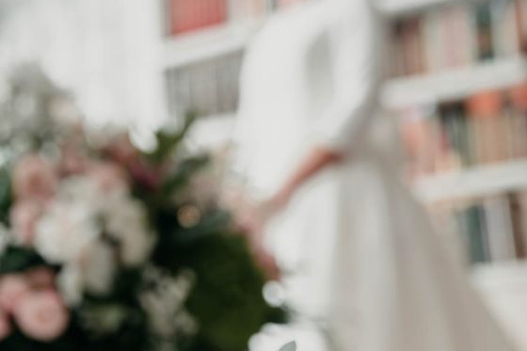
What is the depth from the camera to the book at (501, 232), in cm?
473.5
